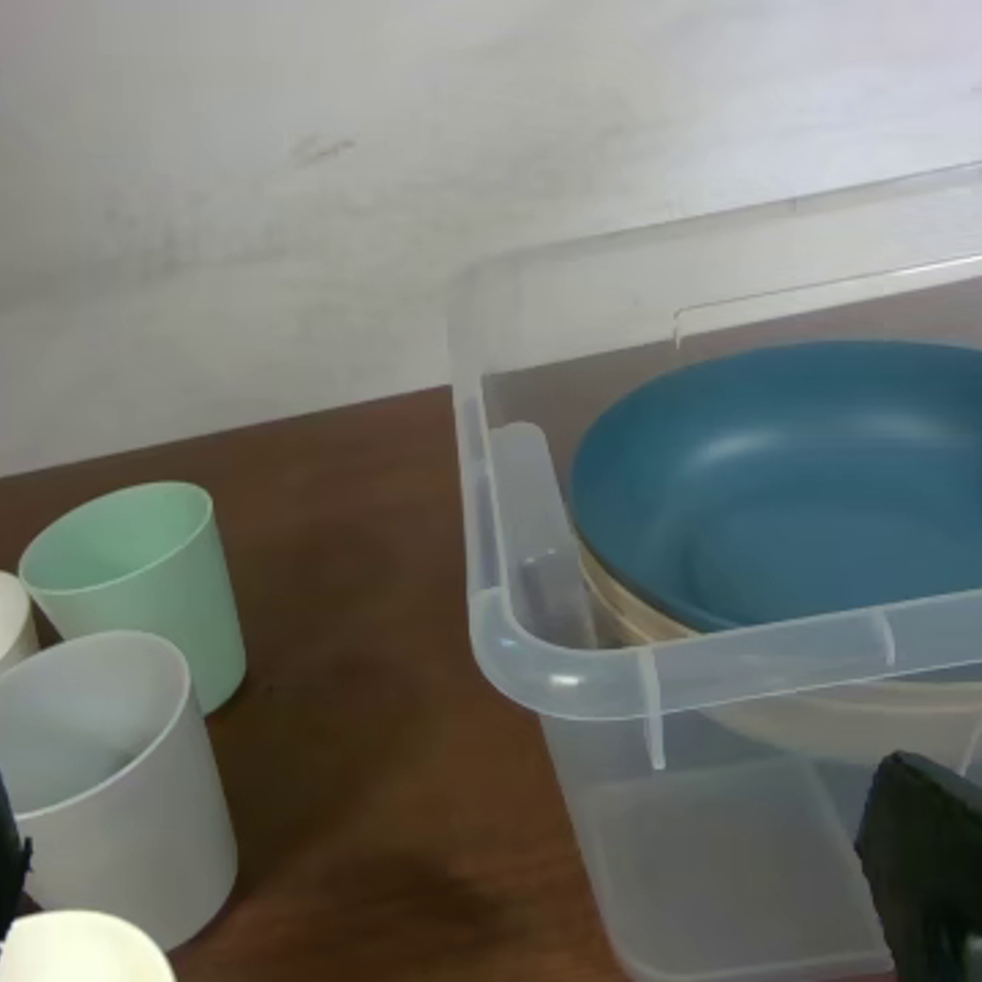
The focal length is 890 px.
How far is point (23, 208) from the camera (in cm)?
55.0
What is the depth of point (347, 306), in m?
0.59
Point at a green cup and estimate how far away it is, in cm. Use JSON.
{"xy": [165, 582], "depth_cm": 32.9}
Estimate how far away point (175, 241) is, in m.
0.57
